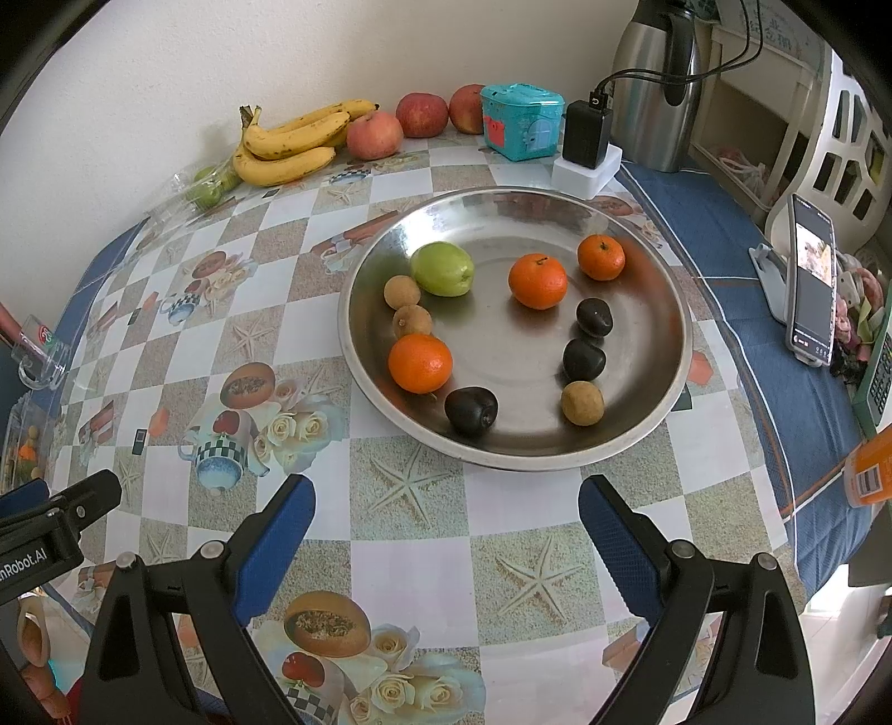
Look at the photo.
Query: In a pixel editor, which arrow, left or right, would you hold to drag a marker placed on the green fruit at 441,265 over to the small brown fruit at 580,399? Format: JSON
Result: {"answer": "right"}
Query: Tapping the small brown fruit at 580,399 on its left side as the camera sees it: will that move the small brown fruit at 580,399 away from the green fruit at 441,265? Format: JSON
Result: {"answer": "yes"}
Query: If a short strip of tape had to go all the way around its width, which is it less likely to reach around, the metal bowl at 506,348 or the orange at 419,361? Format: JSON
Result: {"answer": "the metal bowl"}
